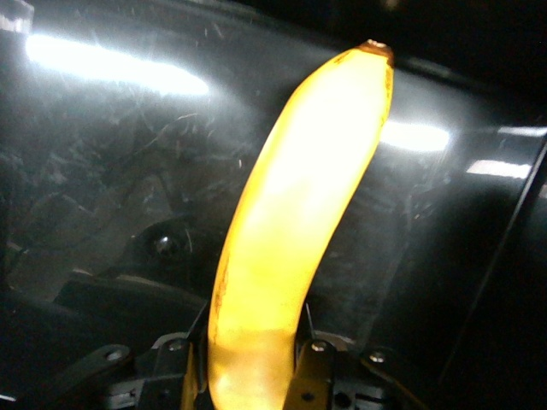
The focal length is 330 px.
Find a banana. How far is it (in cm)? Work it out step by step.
Location: (298, 223)
Opposite edges: (238, 205), (331, 238)
Span in pixels = √((331 - 238)² + (238 - 205)²) = 99 px
Physical span ≈ 3.6 cm
Depth = focal length · physical span / span in pixels = 330 · 3.6 / 99 = 12.0 cm
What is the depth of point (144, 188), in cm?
15.2
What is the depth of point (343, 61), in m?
0.11
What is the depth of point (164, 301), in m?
0.16
